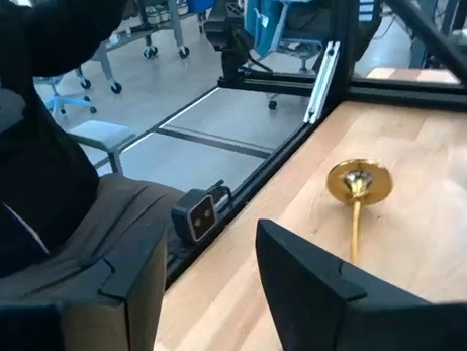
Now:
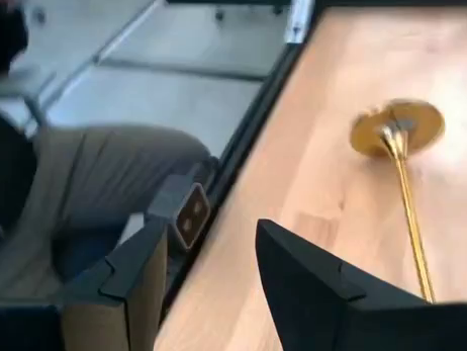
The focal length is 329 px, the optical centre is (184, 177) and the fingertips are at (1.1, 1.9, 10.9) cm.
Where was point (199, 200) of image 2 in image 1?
[209, 209]
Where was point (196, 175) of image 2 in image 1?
[210, 192]
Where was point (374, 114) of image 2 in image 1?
[345, 163]
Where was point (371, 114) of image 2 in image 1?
[342, 163]
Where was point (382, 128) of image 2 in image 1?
[348, 175]
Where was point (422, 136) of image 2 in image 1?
[379, 189]
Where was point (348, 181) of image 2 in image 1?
[323, 217]
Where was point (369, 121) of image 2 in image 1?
[339, 169]
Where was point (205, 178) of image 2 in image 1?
[217, 197]
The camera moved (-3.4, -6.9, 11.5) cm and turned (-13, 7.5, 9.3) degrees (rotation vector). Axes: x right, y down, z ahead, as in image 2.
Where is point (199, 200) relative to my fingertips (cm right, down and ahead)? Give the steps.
Same point in image 1: (209, 209)
Lens distortion: small
Corrected for the turn = (209, 209) rotated by (13, -7.5, -9.3) degrees = (165, 133)
Disparity in y = 133 - 200 = -67 px
Pixels from centre = 133 - 177 = -44 px
Depth = (focal length * move down - pixels from centre * move ahead) / disparity = (329 * (-6.9) - (-44) * 11.5) / (-67) = (-2270.1 - (-506)) / (-67) = -1764.1 / (-67) = 26.3 cm
Right of the camera = (x - centre x) * depth / focal length = (199 - 184) * 26.3 / 329 = 1.2 cm
Down from the camera = (y - centre y) * depth / focal length = (200 - 177) * 26.3 / 329 = 1.8 cm
From the fingertips = (right, down, depth) - fingertips = (1.2, 1.8, 26.3) - (1.1, 1.9, 10.9) = (0.1, -0.1, 15.4) cm
Between the fingers? no
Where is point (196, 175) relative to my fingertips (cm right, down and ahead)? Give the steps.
Same point in image 1: (210, 192)
Lens distortion: small
Corrected for the turn = (210, 192) rotated by (13, -7.5, -9.3) degrees = (163, 116)
Disparity in y = 116 - 175 = -59 px
Pixels from centre = 116 - 177 = -61 px
Depth = (focal length * move down - pixels from centre * move ahead) / disparity = (329 * (-6.9) - (-61) * 11.5) / (-59) = (-2270.1 - (-701.5)) / (-59) = -1568.6 / (-59) = 26.6 cm
Right of the camera = (x - centre x) * depth / focal length = (196 - 184) * 26.6 / 329 = 1.0 cm
Down from the camera = (y - centre y) * depth / focal length = (175 - 177) * 26.6 / 329 = -0.2 cm
From the fingertips = (right, down, depth) - fingertips = (1.0, -0.2, 26.6) - (1.1, 1.9, 10.9) = (-0.1, -2.1, 15.7) cm
Between the fingers? no
